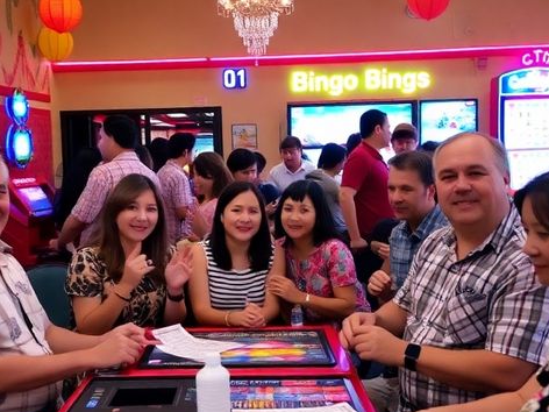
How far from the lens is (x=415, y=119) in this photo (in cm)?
796

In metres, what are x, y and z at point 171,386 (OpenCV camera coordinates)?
(-0.28, 0.49, 1.92)

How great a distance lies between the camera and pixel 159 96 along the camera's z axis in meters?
8.29

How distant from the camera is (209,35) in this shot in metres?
8.35

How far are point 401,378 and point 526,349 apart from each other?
1.71ft

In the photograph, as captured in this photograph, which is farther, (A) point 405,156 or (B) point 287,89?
(B) point 287,89

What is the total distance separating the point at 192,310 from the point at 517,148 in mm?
5503

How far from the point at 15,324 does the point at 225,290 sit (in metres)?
1.09

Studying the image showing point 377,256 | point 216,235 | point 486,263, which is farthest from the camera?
point 377,256

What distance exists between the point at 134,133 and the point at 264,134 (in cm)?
382

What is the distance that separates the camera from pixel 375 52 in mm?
8400

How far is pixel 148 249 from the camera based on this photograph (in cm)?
301

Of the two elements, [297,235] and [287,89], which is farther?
[287,89]

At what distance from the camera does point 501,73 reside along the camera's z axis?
26.4 ft

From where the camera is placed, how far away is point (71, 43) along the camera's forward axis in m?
7.37

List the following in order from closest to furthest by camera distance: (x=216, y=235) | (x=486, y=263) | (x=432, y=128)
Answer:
1. (x=486, y=263)
2. (x=216, y=235)
3. (x=432, y=128)

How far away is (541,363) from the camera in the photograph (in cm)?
189

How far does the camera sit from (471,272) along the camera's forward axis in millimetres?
2151

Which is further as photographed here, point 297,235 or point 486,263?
point 297,235

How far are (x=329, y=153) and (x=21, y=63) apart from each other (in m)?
3.23

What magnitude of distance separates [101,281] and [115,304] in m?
0.17

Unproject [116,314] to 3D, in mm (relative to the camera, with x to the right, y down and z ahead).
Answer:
(-595, 409, 2658)

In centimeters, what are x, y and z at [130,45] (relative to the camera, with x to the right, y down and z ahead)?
(-170, -188, 831)
